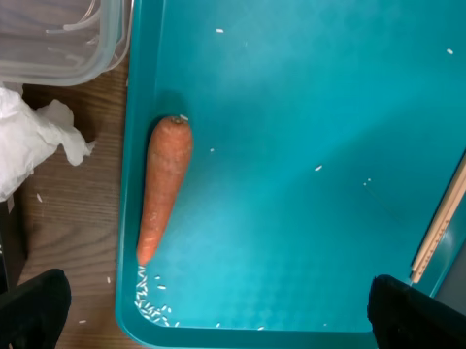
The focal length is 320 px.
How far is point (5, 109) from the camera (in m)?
0.16
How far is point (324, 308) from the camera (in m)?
0.32
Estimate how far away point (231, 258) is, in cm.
28.1
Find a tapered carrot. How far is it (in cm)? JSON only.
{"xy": [171, 146], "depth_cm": 20.7}
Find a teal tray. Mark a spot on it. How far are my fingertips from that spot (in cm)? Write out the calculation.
Where the fingertips would meet: pixel (216, 286), depth ≈ 9.5 cm
Teal tray: pixel (332, 101), depth ≈ 23.3 cm
Ahead = object depth − fingertip depth = 23.3 − 9.5 = 13.8 cm
Right of the fingertips ≈ 8.4 cm
Down from the fingertips ≈ -8.9 cm
Total distance = √(ahead² + right² + down²) = √(13.8² + 8.4² + (-8.9)²) = 18.4 cm
